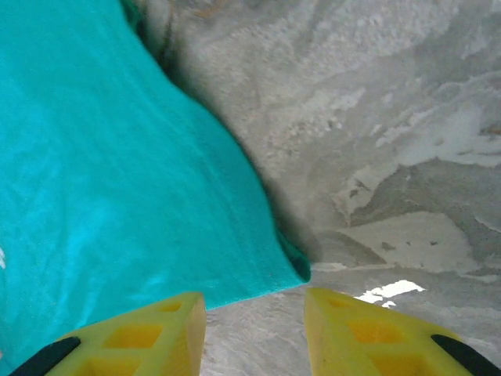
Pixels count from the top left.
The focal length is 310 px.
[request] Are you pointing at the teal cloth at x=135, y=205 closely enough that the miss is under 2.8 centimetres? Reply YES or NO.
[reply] NO
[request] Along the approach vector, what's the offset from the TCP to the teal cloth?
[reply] 7.1 centimetres
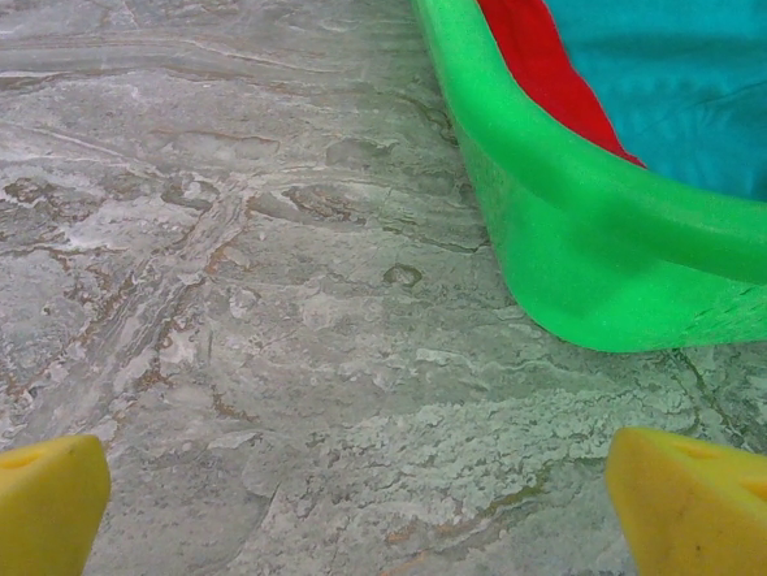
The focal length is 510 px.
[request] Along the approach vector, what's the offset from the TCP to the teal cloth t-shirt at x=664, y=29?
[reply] 13.8 centimetres
